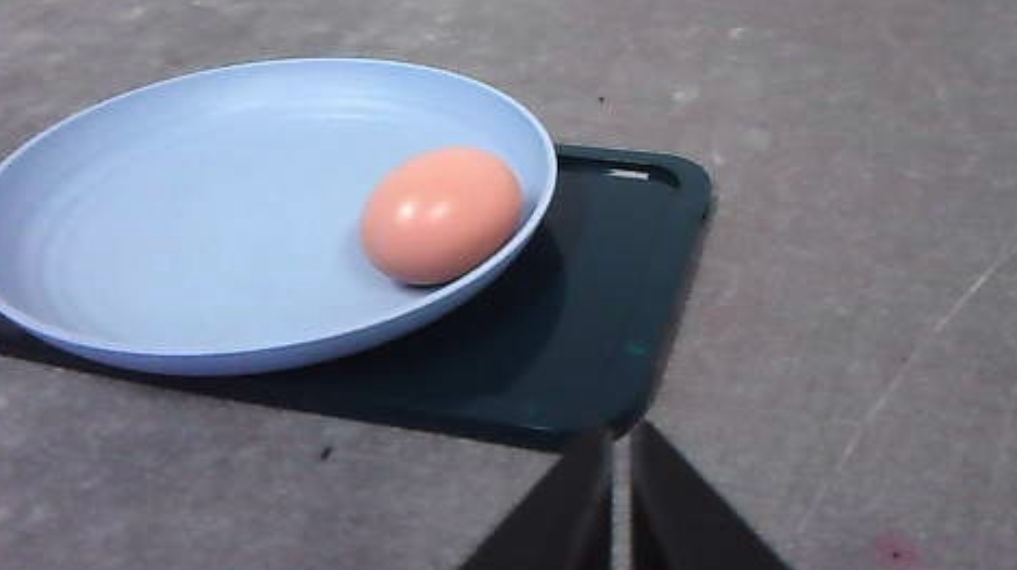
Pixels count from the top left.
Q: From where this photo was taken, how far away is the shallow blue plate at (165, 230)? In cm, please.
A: about 36.0 cm
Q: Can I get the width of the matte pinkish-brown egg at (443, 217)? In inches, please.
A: about 2.2 in
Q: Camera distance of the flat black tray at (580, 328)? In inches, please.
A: about 12.6 in
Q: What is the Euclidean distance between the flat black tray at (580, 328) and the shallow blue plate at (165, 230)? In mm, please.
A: about 161 mm
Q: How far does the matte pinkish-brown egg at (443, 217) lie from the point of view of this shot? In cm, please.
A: about 31.2 cm
